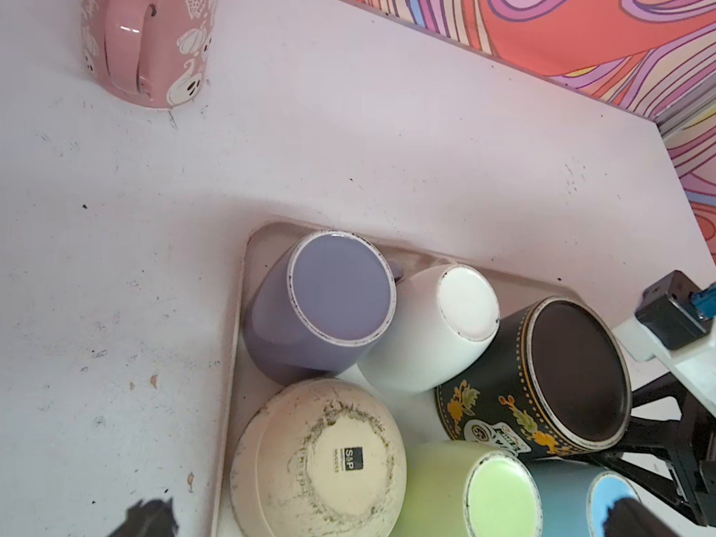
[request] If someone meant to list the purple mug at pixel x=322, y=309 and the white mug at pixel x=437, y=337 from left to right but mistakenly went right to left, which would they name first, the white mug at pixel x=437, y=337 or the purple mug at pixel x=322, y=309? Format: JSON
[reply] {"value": "the white mug"}
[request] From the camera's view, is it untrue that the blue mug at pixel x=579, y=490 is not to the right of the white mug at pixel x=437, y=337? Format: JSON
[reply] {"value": "yes"}
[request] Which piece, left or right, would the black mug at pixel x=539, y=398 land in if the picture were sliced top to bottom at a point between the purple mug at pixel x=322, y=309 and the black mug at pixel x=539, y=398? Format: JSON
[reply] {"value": "right"}
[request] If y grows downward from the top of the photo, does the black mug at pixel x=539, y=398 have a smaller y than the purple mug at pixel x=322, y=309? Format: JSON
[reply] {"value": "no"}
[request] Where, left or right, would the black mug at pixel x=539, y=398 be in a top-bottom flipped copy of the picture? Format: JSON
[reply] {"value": "right"}
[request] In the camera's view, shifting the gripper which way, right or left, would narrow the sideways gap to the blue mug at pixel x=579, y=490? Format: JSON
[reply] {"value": "right"}
